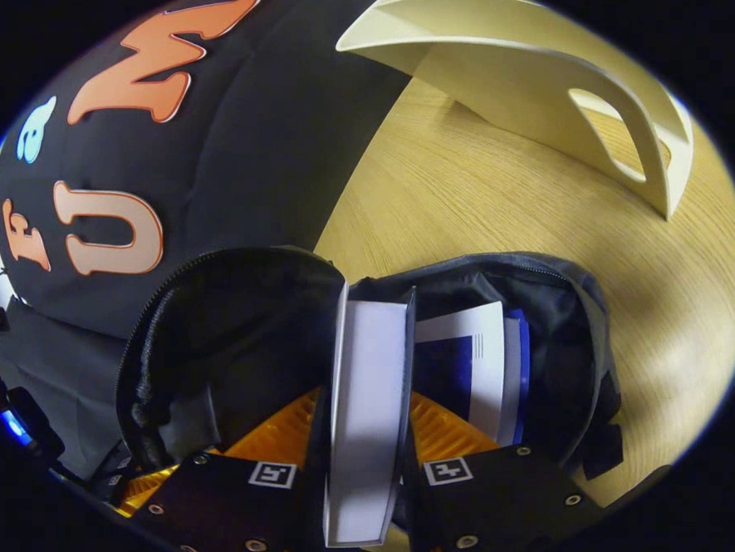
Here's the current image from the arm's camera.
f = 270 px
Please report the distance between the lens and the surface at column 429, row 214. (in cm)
30.3cm
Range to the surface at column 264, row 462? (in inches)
2.4in
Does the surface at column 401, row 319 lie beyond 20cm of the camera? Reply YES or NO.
NO
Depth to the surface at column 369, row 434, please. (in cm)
10.8cm
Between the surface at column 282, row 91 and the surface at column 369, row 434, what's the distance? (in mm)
538mm
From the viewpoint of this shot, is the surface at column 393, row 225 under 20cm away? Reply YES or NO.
NO
